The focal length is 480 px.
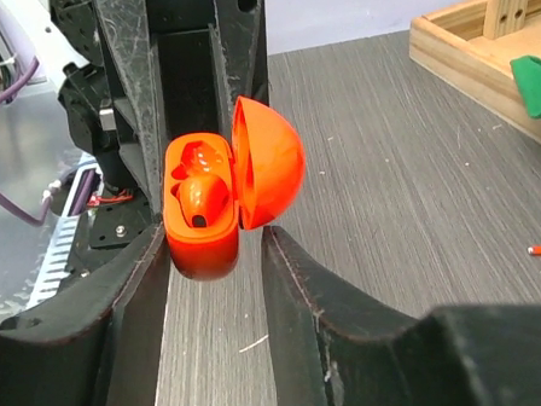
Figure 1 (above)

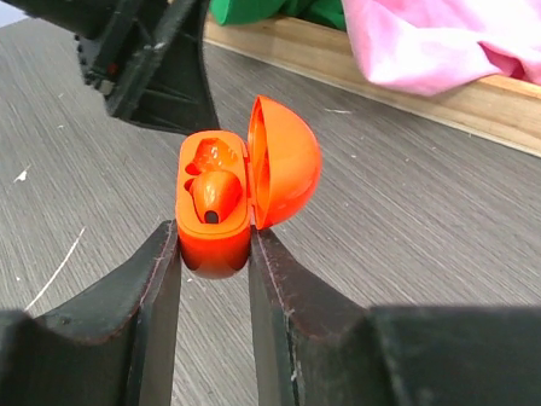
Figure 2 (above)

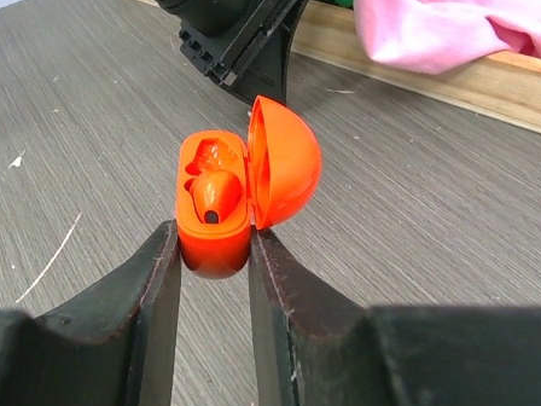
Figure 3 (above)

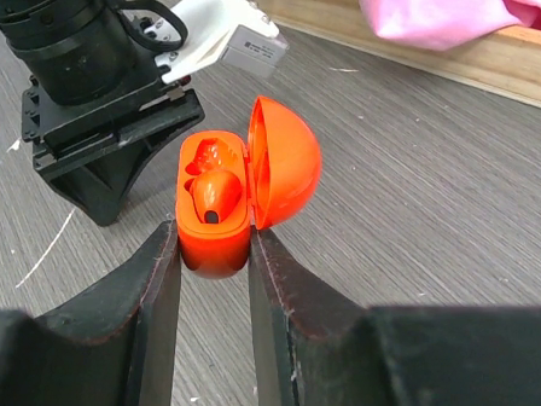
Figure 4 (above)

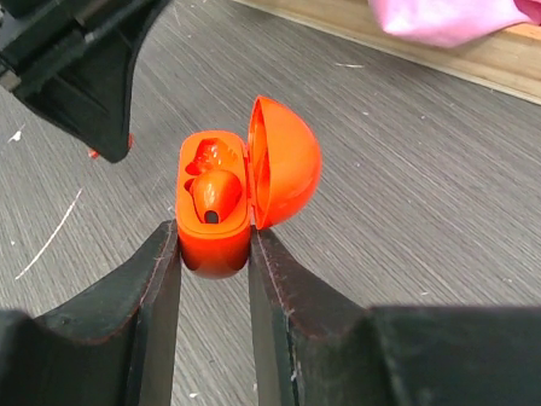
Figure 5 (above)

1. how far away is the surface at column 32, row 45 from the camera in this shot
0.205 m.
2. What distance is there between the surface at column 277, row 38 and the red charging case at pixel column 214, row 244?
0.362 m.
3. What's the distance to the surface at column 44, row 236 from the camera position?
0.319 m.
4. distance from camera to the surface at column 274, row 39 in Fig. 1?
0.714 m.
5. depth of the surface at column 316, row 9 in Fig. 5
0.430 m.
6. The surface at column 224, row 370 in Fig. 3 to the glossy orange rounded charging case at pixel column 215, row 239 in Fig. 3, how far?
0.175 m.
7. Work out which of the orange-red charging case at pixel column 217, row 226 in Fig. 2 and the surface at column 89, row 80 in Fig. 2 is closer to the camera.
The orange-red charging case at pixel column 217, row 226 in Fig. 2.
